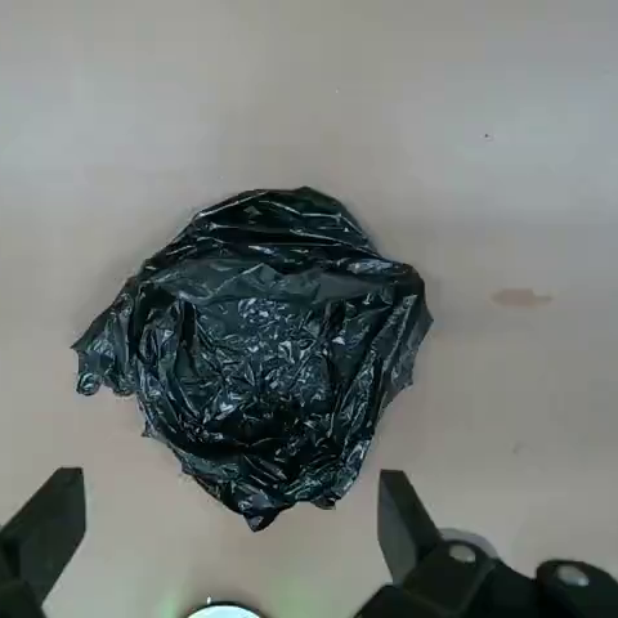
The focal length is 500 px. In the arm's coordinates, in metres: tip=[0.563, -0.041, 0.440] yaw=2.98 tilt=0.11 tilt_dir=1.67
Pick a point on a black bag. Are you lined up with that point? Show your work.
Black bag: pixel (259, 348)
Where the gripper would land: (247, 291)
Gap right in the picture ≈ 0.011 m
Gap up in the picture ≈ -0.092 m
Picture right, in the arm's axes = (cos(yaw), sin(yaw)) = (cos(2.98), sin(2.98)) = (-0.987, 0.161)
Picture up, in the arm's axes = (-sin(yaw), cos(yaw)) = (-0.161, -0.987)
Move = gap right × picture right + gap up × picture up = 0.011 × (-0.987, 0.161) + (-0.092) × (-0.161, -0.987) = (0.004, 0.093) m
New position = tip + move = (0.563, -0.041) + (0.004, 0.093) = (0.567, 0.052) m
Length of the move = √(0.004² + 0.093²) = 0.093 m
Lined up (within 0.02 m)? 0.093 ≥ 0.02, so no
